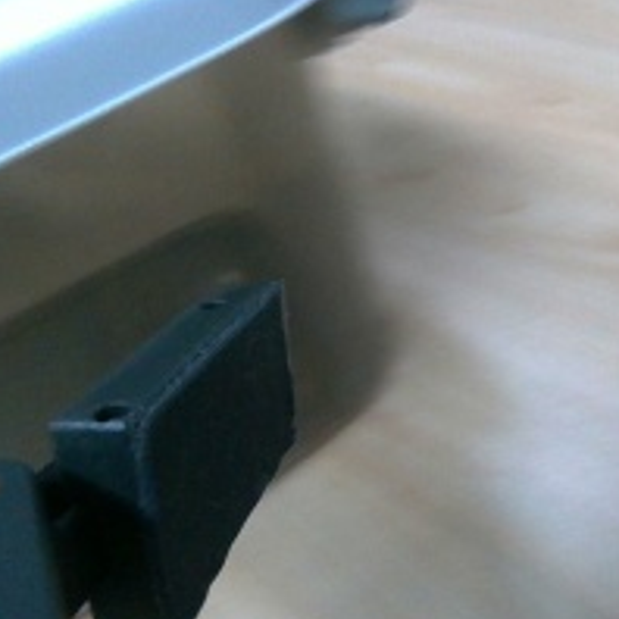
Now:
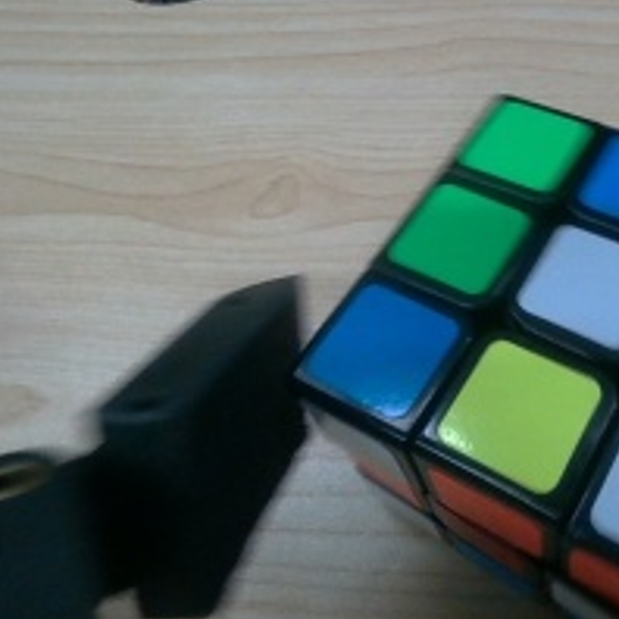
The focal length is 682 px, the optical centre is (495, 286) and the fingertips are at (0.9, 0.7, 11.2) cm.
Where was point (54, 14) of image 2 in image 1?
out of view
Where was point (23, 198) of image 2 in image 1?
out of view
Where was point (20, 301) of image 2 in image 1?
out of view
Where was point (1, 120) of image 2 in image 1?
[615, 80]
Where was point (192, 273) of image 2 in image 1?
out of view
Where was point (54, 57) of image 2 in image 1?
out of view
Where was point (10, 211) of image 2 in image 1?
out of view
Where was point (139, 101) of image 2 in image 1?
out of view
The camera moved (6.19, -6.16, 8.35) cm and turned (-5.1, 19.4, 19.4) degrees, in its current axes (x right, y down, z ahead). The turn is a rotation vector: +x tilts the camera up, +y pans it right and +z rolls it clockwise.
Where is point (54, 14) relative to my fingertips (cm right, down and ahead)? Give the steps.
In image 1: out of view, so can't triangulate
Estimated depth: about 22.4 cm
Right of the camera: about -14.7 cm
Down from the camera: about -9.1 cm
From the fingertips = (right, down, depth) - fingertips = (-14.7, -9.1, 22.4) - (0.9, 0.7, 11.2) = (-15.6, -9.8, 11.2) cm
Would closing now pinch that exact spot? no
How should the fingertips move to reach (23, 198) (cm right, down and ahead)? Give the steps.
In image 1: out of view, so can't triangulate
Estimated depth: about 17.8 cm
Right of the camera: about -12.5 cm
Down from the camera: about -2.3 cm
From the fingertips = (right, down, depth) - fingertips = (-12.5, -2.3, 17.8) - (0.9, 0.7, 11.2) = (-13.4, -3.0, 6.6) cm
Would closing now pinch that exact spot? no
